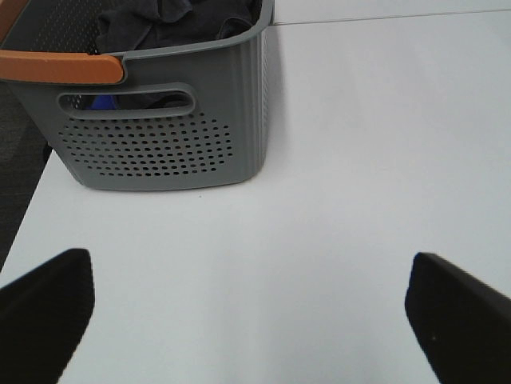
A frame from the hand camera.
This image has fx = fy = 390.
**Question:** How far across, left or right, is the orange handle seen at (64, 67) from the jaws?
**Answer:** Left: 14.7 centimetres

**Question:** How far forward must the end effector still travel before its fingertips draw even with the orange handle seen at (64, 67)?
**Answer:** 22.6 centimetres

**Question:** Operator here: in the gripper camera, should I jog up or down to aim at the orange handle seen at (64, 67)?
**Answer:** Up

